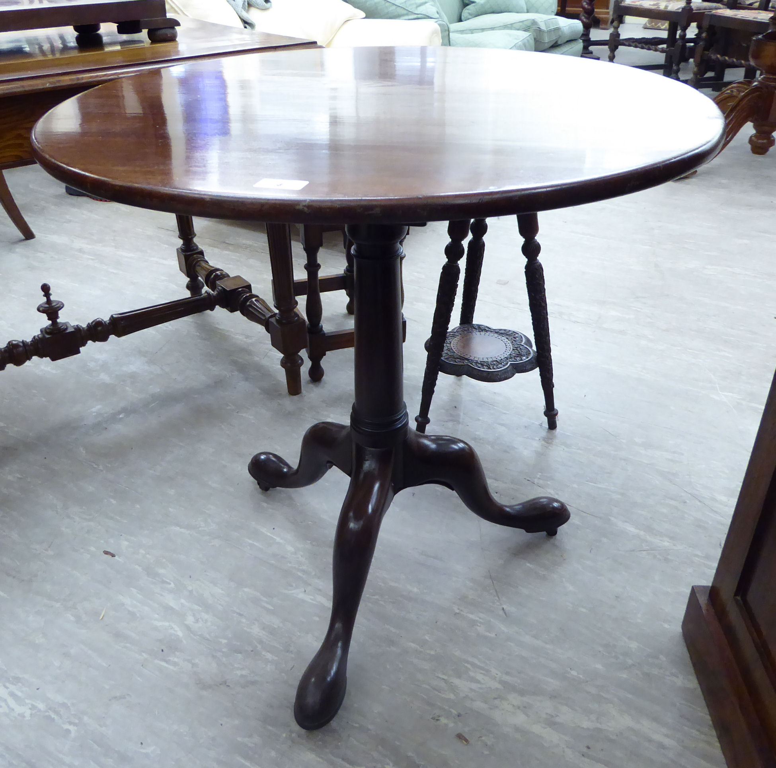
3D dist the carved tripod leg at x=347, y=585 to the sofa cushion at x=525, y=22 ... 324 centimeters
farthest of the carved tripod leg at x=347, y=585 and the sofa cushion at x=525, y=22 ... the sofa cushion
